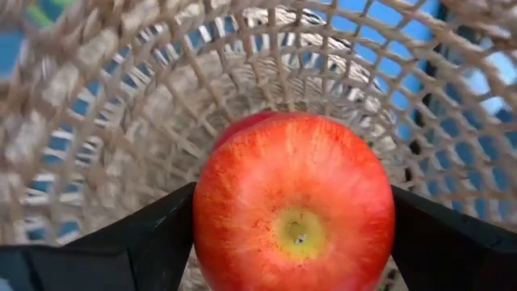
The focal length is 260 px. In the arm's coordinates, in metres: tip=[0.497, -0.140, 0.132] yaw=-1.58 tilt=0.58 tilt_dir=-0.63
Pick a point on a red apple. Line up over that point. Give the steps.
Red apple: at (294, 213)
Going straight down, the gripper lands at: (284, 191)
Gap right in the picture ≈ -0.010 m (measured parallel to the ground, though from here the point appears right of the landing spot)
Gap up in the picture ≈ -0.005 m
Picture right, in the arm's axes = (cos(yaw), sin(yaw)) = (cos(-1.58), sin(-1.58)) = (-0.009, -1.000)
Picture up, in the arm's axes = (-sin(yaw), cos(yaw)) = (1.000, -0.009)
Move = gap right · picture right + gap up · picture up = -0.010 · (-0.009, -1.000) + (-0.005) · (1.000, -0.009) = (-0.005, 0.010) m
New position = tip + move = (0.497, -0.140) + (-0.005, 0.010) = (0.492, -0.130) m
Length of the move = √((-0.005)² + 0.010²) = 0.011 m
Lined up already (within 0.02 m)? 0.011 < 0.02, so yes
